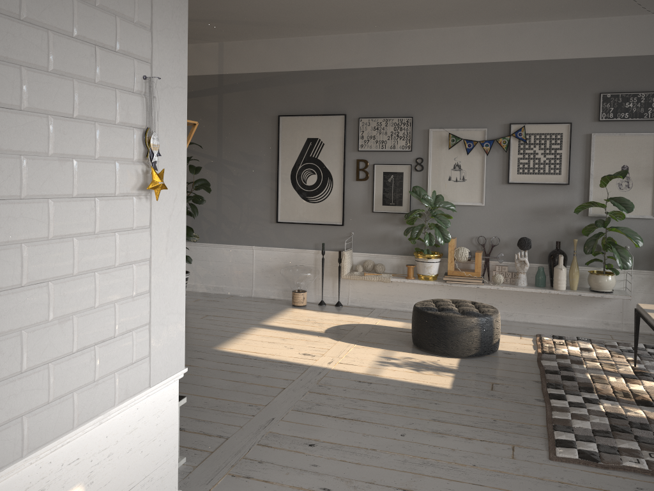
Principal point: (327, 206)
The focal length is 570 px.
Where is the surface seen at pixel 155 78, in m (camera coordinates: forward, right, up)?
(2.08, -0.63, 0.47)

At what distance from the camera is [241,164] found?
669 centimetres

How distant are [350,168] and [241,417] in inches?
138

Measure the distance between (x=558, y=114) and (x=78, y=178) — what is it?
196 inches

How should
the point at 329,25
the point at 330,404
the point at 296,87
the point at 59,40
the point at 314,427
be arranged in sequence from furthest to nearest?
the point at 296,87 → the point at 329,25 → the point at 330,404 → the point at 314,427 → the point at 59,40

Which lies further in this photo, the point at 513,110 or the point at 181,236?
the point at 513,110

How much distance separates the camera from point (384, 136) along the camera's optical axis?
6110 millimetres

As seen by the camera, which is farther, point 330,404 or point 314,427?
point 330,404

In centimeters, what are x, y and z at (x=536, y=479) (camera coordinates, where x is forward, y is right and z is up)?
(267, 99, -128)

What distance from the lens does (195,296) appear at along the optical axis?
662 cm

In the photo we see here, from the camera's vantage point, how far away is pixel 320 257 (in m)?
6.41

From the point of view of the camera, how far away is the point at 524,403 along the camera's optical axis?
3587 millimetres

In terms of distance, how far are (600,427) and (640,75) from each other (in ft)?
11.7

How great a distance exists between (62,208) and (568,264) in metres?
5.08

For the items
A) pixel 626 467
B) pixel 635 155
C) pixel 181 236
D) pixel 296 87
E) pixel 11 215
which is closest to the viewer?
pixel 11 215

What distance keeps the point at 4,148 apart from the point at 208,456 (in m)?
1.95

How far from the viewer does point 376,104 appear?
6.14 m

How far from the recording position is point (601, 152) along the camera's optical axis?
5.44m

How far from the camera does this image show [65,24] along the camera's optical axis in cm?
166

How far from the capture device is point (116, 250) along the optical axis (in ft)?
6.28

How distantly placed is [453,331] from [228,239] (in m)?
3.24

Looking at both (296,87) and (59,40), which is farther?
(296,87)

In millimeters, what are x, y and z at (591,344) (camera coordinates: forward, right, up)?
(4872, 2277, -1189)
